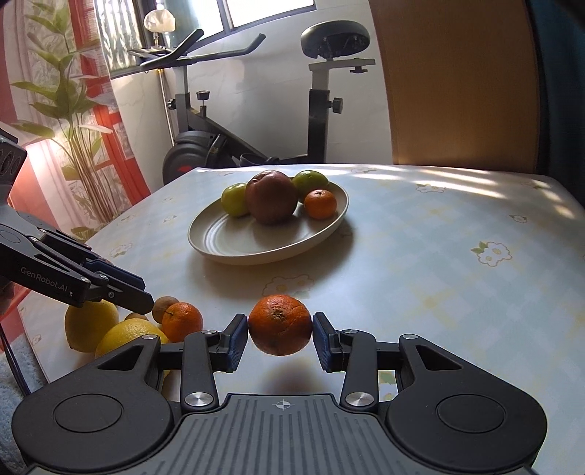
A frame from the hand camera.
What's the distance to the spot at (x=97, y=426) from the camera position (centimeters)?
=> 4.0cm.
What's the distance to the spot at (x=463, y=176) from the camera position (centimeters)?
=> 36.2cm.
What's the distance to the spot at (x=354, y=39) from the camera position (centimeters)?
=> 57.0cm.
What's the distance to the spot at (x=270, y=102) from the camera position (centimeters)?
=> 110.2cm.
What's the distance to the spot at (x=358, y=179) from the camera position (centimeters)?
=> 41.7cm.
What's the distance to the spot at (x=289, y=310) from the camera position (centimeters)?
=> 13.7cm.
